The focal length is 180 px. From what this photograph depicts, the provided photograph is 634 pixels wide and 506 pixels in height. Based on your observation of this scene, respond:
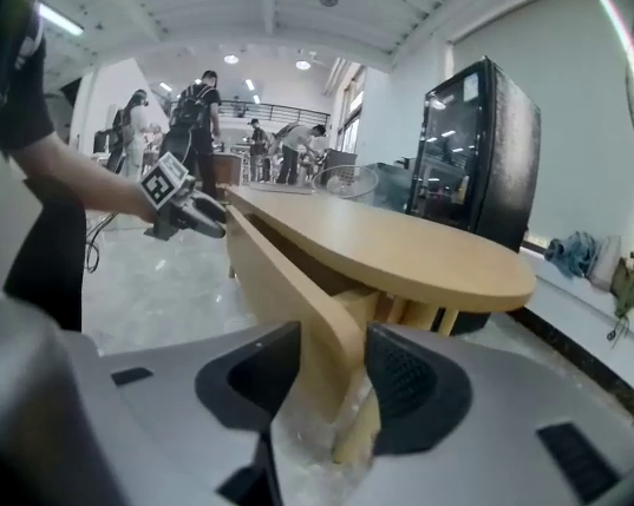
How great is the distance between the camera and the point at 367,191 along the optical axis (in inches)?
64.32

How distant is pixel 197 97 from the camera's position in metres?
1.24

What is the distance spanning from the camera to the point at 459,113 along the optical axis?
0.40 m

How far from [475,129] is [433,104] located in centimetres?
31.0

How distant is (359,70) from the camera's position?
3.94 meters

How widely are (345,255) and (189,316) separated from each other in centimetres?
75.7

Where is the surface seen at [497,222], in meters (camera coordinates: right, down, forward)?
(0.603, -0.088, 0.421)

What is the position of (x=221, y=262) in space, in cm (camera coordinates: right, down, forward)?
(-58.0, 6.5, 102.8)

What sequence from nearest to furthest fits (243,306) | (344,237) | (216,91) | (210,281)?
(344,237) < (243,306) < (210,281) < (216,91)

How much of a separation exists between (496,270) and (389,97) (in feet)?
10.88

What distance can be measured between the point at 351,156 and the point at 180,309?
3.00 meters

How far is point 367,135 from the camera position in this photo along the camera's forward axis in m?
2.93

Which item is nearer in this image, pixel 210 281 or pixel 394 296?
pixel 394 296

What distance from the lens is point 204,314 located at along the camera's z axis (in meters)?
0.65

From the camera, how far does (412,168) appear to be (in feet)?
5.40

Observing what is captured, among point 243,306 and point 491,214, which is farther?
point 243,306

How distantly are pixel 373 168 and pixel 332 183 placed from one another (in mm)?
933

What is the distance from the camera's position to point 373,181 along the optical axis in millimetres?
1509

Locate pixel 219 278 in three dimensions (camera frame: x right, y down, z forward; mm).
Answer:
(-504, 140, 869)

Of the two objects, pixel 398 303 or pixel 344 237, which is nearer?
pixel 398 303

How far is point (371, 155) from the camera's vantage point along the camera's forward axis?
2.78 metres

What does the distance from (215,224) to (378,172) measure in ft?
4.93

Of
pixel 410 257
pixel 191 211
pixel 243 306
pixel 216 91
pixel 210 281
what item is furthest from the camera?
pixel 216 91
